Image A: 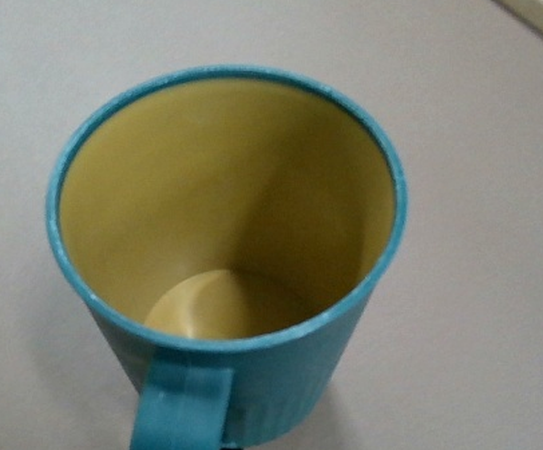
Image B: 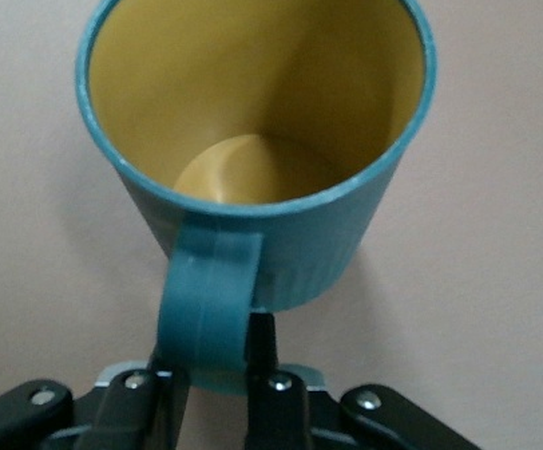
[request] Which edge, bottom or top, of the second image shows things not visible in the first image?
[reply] Bottom.
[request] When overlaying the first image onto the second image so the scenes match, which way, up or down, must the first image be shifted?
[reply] Up.
